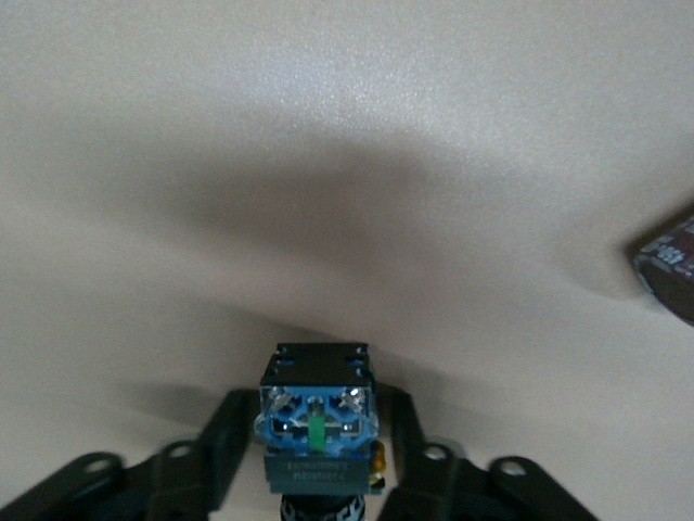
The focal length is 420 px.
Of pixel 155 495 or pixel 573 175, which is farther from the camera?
pixel 573 175

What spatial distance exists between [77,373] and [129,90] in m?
0.10

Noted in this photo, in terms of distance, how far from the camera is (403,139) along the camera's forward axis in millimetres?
129

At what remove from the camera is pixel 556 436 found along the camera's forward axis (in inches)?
6.15

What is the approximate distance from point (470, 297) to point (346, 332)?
4.4 centimetres

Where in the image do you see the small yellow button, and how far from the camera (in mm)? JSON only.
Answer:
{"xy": [377, 462], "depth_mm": 132}

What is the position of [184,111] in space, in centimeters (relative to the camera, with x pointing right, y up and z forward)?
(-5.0, 4.6, 12.7)

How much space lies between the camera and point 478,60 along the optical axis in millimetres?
123

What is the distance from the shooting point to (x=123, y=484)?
0.353 ft

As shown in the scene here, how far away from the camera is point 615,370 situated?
0.15m

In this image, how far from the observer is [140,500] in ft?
0.34

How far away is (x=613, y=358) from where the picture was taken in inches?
5.81

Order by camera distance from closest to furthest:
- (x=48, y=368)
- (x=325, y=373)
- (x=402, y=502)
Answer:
(x=402, y=502) < (x=325, y=373) < (x=48, y=368)

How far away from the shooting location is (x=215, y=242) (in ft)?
0.45

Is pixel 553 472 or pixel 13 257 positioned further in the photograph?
pixel 553 472

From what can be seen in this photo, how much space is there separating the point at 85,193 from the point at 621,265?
0.18 metres

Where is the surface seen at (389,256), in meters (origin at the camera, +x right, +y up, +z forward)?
(0.013, 0.002, 0.139)

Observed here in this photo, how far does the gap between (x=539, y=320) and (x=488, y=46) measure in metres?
0.09
